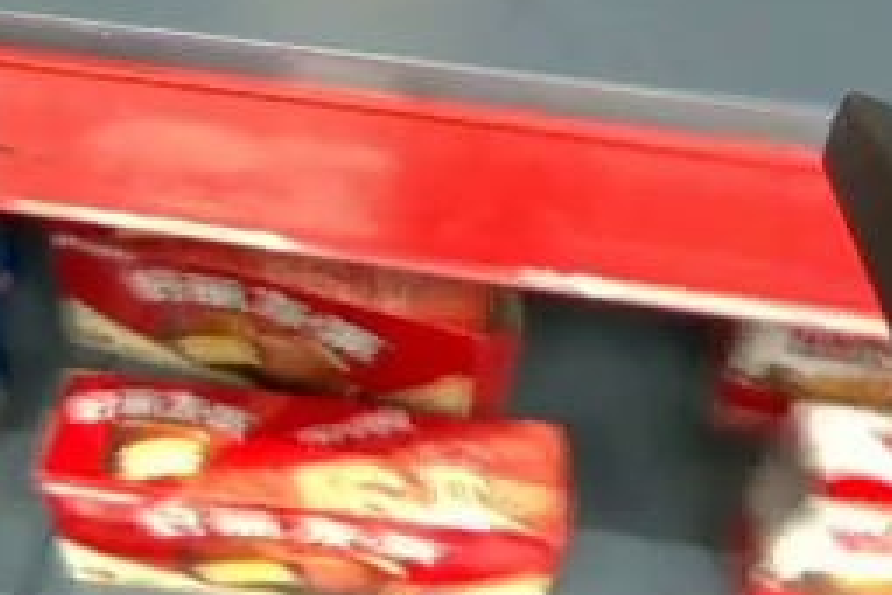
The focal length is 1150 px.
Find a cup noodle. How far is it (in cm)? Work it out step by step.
Location: (348, 505)
Opposite edges: (36, 467), (564, 532)
Apparent span = sqrt((564 - 36)**2 + (532 - 467)**2) = 532 px
Real span ~ 24.4 cm
Distance from the camera = focal length * real span / apparent span = 1150 * 24.4 / 532 = 52.7 cm
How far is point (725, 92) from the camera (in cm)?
26.7
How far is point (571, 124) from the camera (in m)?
0.26
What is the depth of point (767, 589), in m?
0.56
